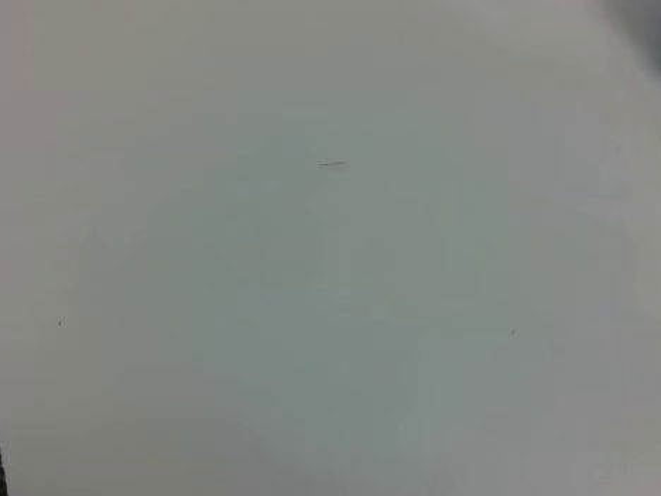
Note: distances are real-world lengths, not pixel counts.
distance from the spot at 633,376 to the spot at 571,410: 0.02 m
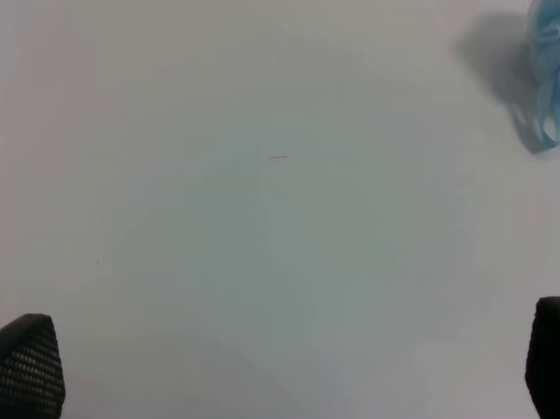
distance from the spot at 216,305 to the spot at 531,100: 0.25 m
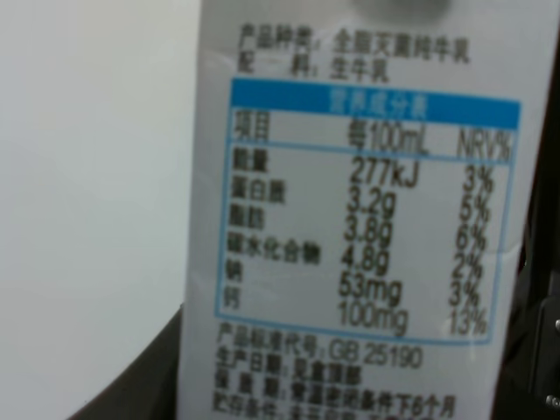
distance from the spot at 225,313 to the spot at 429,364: 0.03 m
